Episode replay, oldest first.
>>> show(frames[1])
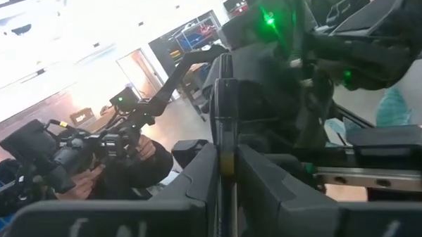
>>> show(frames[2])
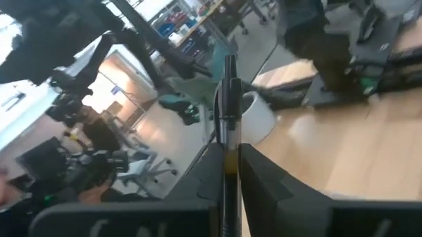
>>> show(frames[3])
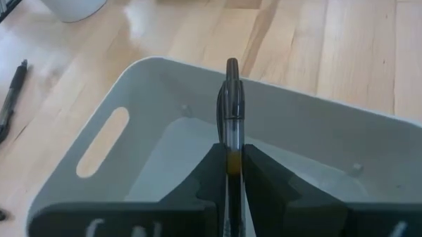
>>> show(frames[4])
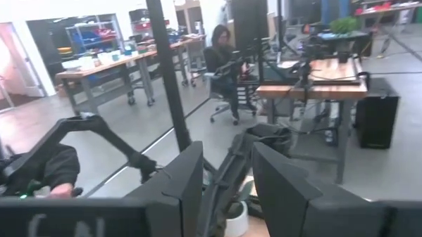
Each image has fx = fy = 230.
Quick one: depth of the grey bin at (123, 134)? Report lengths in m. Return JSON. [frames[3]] {"value_m": 0.19}
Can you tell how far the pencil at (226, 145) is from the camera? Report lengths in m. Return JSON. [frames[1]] {"value_m": 0.10}
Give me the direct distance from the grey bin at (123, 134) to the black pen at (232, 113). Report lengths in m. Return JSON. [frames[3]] {"value_m": 0.13}
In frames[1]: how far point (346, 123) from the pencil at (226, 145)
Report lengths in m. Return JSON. {"value_m": 0.43}
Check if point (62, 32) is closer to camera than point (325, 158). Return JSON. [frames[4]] {"value": false}
